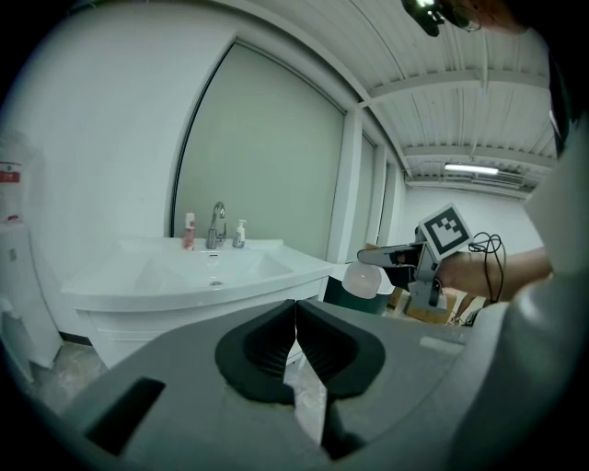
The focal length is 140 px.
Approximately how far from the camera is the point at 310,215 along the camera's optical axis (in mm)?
1407

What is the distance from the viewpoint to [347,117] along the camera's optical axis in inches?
58.98

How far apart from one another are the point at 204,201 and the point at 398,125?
10.199 feet

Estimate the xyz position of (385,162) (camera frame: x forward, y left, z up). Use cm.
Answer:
(210.6, -162.5, 131.3)

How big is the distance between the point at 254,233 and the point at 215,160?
58.6cm

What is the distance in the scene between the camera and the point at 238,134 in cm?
82.1

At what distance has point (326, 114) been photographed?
51.52 inches

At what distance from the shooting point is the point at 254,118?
855 mm

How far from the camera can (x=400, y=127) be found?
1771 mm

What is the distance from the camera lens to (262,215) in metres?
1.071

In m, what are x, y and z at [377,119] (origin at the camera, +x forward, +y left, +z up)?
(1.614, -1.286, 1.812)

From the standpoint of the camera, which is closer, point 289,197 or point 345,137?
point 289,197

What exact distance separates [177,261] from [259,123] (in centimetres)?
108.4

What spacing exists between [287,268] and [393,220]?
10.629ft

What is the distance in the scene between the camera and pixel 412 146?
217.7 centimetres

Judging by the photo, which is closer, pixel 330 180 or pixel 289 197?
pixel 289 197

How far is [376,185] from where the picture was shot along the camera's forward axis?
2200 millimetres

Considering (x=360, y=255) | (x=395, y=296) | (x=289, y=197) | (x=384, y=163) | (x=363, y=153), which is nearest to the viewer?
(x=360, y=255)

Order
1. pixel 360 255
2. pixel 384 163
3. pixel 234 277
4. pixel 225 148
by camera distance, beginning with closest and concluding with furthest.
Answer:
pixel 360 255, pixel 234 277, pixel 225 148, pixel 384 163

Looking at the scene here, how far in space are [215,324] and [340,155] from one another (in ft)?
6.321

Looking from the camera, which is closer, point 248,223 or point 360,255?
point 360,255

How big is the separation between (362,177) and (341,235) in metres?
1.092

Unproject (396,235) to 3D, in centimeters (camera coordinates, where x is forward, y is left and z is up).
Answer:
(324.4, -268.3, -1.8)
